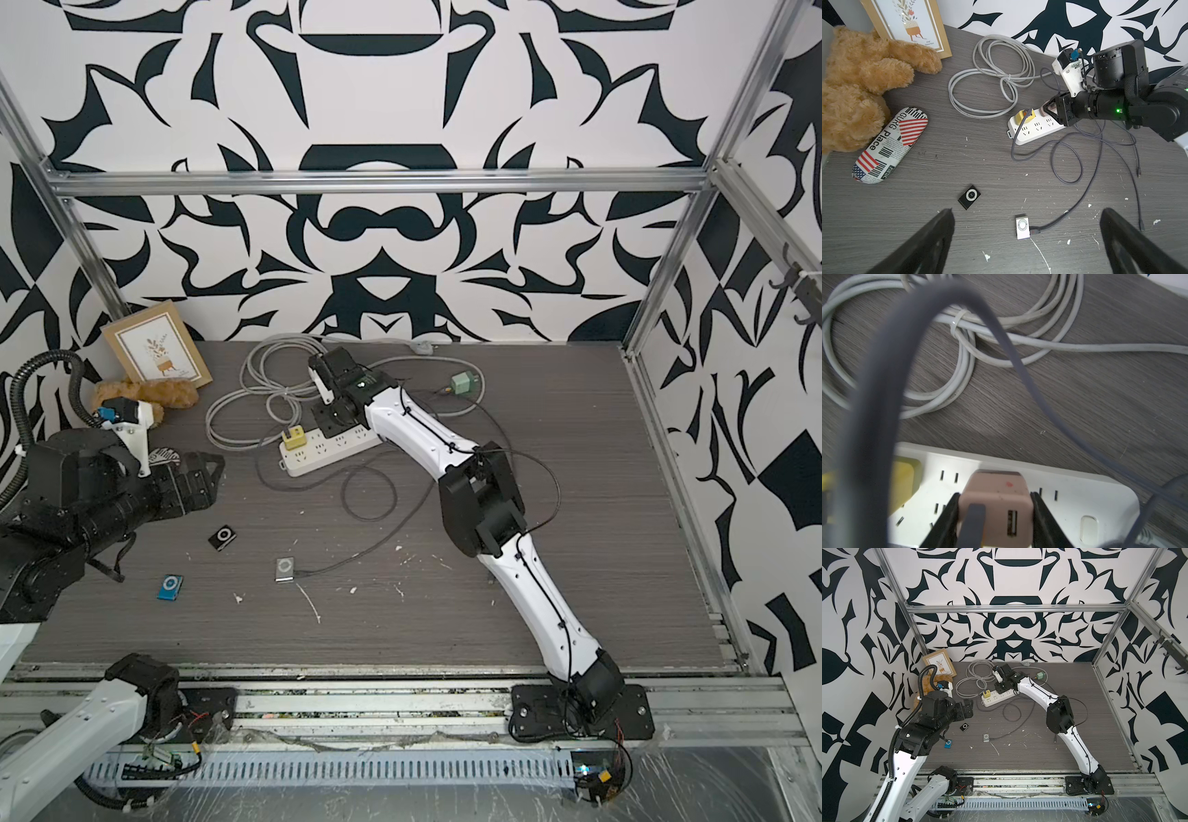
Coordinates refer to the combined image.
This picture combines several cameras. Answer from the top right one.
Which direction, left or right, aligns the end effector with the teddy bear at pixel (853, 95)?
left

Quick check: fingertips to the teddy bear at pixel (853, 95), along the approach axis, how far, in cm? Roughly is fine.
21 centimeters

